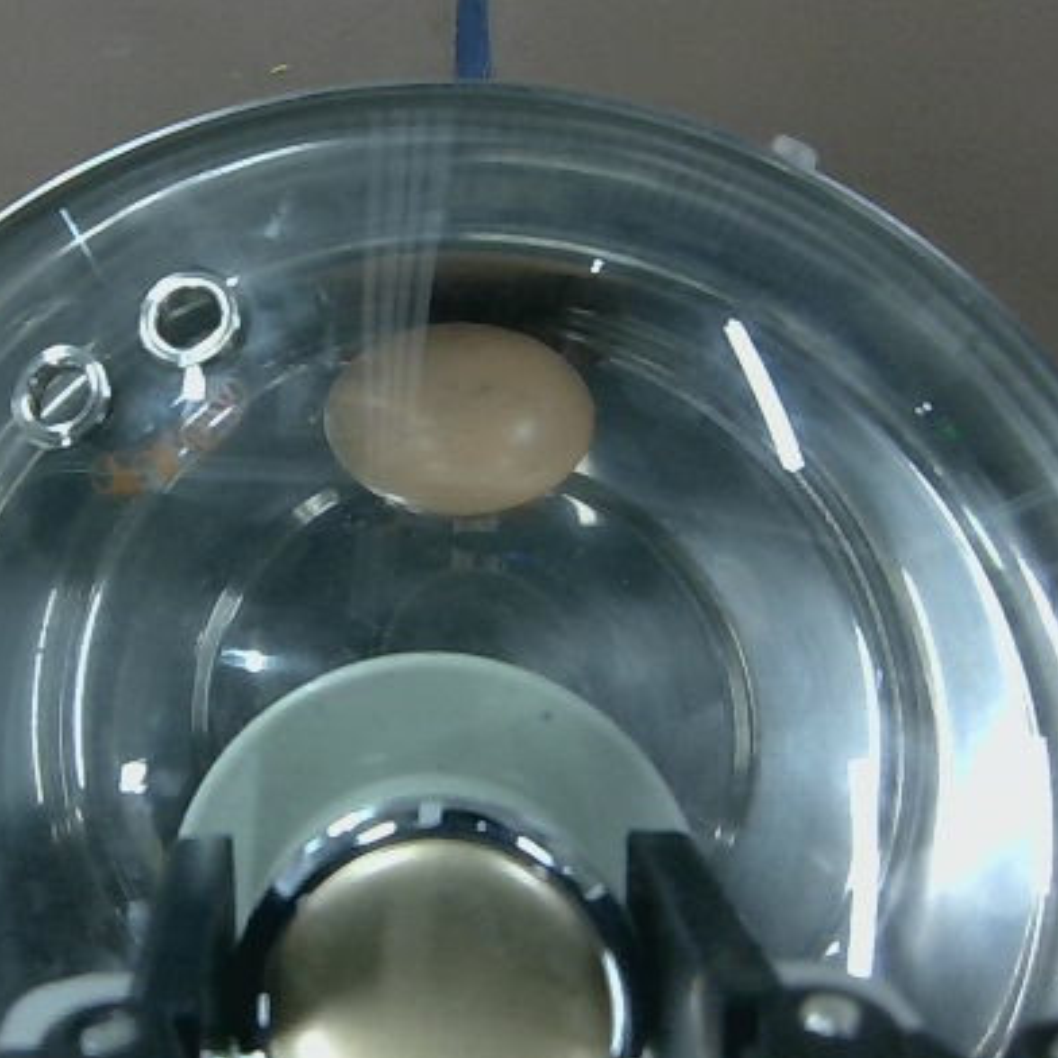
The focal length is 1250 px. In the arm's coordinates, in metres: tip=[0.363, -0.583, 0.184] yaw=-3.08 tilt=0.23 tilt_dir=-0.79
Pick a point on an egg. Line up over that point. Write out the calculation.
Egg: at (457, 422)
Going straight down, the gripper lands at: (429, 911)
Gap right in the picture ≈ -0.002 m
Gap up in the picture ≈ 0.074 m
Picture right, in the arm's axes = (cos(yaw), sin(yaw)) = (cos(-3.08), sin(-3.08)) = (-0.998, -0.062)
Picture up, in the arm's axes = (-sin(yaw), cos(yaw)) = (0.062, -0.998)
Move = gap right · picture right + gap up · picture up = -0.002 · (-0.998, -0.062) + 0.074 · (0.062, -0.998) = (0.007, -0.074) m
Target = tip + move = (0.363, -0.583) + (0.007, -0.074) = (0.370, -0.657) m
Length of the move = √(0.007² + (-0.074)²) = 0.074 m
Lined up before the move (within 0.02 m)? 0.074 ≥ 0.02, so no
